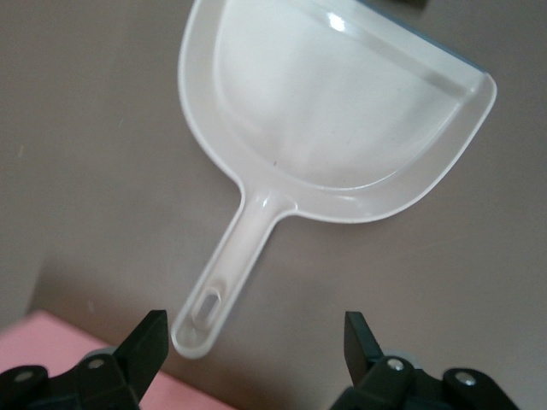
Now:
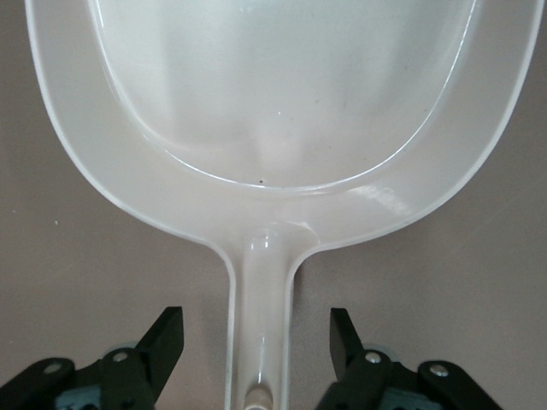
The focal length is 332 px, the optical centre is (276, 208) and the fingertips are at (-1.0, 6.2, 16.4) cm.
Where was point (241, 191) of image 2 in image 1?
[261, 165]
